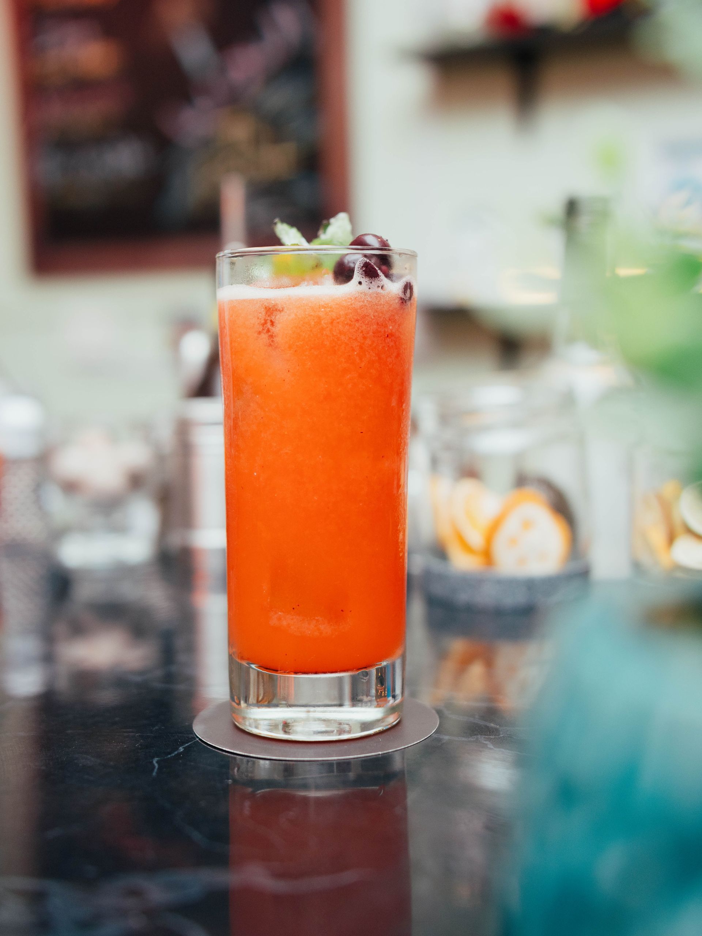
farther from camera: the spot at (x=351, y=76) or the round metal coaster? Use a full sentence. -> As for the spot at (x=351, y=76) and the round metal coaster, the farther away is the spot at (x=351, y=76).
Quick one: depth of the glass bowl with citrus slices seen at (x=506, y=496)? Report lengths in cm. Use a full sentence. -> Along the camera's viewing axis, the glass bowl with citrus slices seen at (x=506, y=496) is 74.3 cm out.
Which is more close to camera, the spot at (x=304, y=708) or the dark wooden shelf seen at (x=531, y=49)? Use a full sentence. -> Between the spot at (x=304, y=708) and the dark wooden shelf seen at (x=531, y=49), the one that comes first in depth is the spot at (x=304, y=708).
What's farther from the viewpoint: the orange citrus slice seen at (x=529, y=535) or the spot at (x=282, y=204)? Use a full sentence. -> Comparing the spot at (x=282, y=204) and the orange citrus slice seen at (x=529, y=535), the more distant object is the spot at (x=282, y=204).
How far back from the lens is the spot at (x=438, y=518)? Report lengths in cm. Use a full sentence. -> The distance from the camera to the spot at (x=438, y=518) comes out to 75.0 cm.
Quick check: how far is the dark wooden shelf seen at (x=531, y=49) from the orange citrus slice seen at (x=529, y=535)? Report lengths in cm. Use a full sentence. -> Going straight from the dark wooden shelf seen at (x=531, y=49) to the orange citrus slice seen at (x=529, y=535) covers 71.4 cm.
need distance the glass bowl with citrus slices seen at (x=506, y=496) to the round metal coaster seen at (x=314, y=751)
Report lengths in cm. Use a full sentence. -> The straight-line distance between the glass bowl with citrus slices seen at (x=506, y=496) and the round metal coaster seen at (x=314, y=751) is 25.9 cm.
